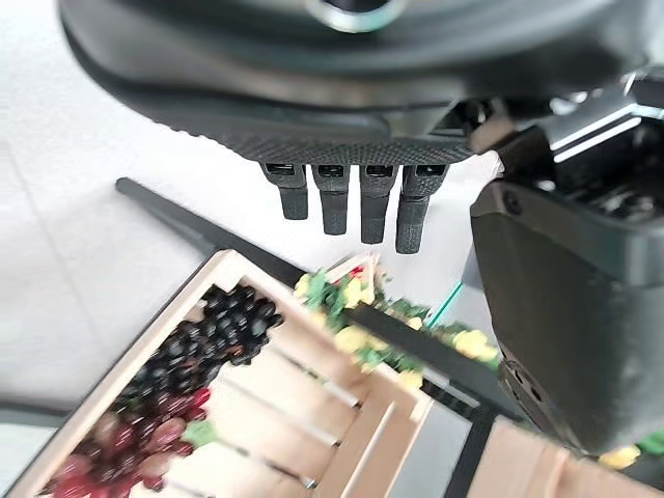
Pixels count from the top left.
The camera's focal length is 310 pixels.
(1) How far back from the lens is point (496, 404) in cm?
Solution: 25.1
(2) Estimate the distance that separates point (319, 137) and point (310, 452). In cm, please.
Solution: 53.1
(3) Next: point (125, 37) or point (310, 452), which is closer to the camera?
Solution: point (125, 37)
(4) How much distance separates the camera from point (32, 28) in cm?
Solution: 40.7
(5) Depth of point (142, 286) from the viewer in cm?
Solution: 65.5
